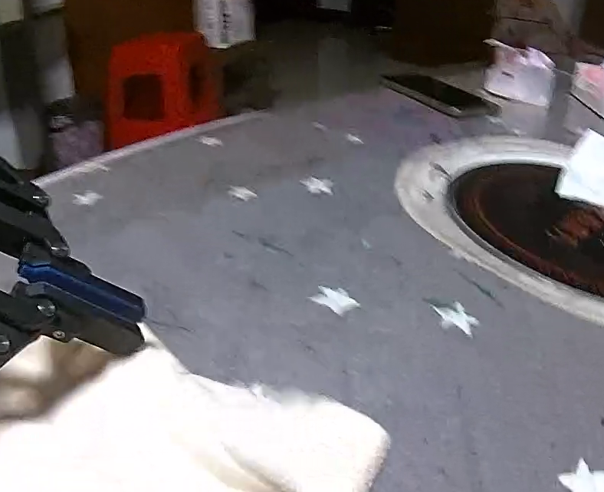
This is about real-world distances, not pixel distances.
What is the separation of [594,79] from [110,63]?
1.69 metres

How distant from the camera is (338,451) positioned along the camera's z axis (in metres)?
0.16

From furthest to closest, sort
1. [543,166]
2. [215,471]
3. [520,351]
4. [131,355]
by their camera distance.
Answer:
[543,166] → [520,351] → [131,355] → [215,471]

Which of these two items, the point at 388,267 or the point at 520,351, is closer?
the point at 520,351

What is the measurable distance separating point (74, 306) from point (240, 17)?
2205 mm

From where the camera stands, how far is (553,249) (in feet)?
1.26

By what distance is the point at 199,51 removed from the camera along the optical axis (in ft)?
6.62

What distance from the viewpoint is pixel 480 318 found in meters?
0.30

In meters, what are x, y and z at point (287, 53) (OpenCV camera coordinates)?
(-0.106, -1.338, 3.786)

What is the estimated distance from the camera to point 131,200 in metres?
0.42

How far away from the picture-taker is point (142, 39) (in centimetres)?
199.0

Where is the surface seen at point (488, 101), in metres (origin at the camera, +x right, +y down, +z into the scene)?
(0.223, -0.185, 0.662)

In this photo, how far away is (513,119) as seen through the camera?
636mm

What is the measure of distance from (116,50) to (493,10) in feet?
9.62

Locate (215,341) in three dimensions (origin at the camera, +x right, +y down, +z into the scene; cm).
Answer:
(-4.4, 4.7, 28.4)

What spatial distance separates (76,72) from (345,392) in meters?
2.03

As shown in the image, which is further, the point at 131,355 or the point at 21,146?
the point at 21,146

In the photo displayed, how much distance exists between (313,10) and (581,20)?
7.312ft

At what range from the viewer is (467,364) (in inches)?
10.70

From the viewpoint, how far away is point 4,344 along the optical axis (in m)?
0.18

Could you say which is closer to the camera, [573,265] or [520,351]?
[520,351]

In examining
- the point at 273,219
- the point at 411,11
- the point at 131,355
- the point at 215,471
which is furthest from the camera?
the point at 411,11

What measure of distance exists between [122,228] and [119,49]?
1763 mm
